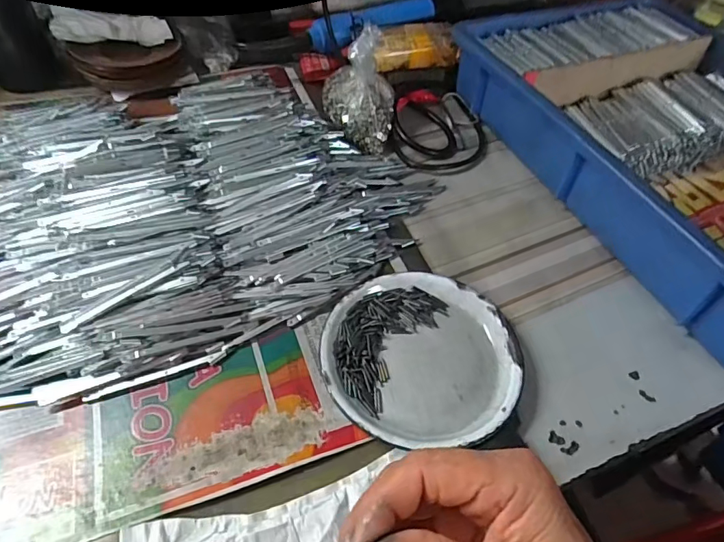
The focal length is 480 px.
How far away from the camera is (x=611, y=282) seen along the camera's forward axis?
38.9 centimetres

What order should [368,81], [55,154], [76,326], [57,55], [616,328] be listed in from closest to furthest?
[76,326] → [616,328] → [55,154] → [368,81] → [57,55]

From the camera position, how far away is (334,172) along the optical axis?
42.2 centimetres

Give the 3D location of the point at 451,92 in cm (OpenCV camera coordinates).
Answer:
(10.4, -20.9, 56.4)

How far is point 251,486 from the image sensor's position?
281 mm

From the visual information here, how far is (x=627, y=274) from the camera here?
15.53 inches

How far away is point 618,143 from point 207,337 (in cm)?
41.5

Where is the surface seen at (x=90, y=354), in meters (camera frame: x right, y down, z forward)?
(-0.178, 0.054, 0.315)

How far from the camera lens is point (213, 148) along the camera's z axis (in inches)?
16.37

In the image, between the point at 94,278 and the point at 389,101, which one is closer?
the point at 94,278

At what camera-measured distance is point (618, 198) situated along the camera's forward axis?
1.252ft

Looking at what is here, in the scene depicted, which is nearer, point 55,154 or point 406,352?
point 406,352

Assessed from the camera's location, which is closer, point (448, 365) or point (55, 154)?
point (448, 365)

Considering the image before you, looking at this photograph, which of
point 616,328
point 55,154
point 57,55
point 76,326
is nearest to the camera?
point 76,326

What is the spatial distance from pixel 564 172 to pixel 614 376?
18.7cm

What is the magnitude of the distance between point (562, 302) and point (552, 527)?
230mm

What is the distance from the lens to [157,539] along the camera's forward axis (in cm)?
25.7

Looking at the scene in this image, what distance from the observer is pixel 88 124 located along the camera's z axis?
0.451 m

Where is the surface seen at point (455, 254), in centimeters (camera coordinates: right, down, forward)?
(8.0, -1.4, 40.8)

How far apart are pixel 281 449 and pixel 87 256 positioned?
195mm

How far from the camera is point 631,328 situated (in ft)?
1.201

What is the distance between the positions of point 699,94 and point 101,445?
636 millimetres

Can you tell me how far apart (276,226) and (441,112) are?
27.3cm
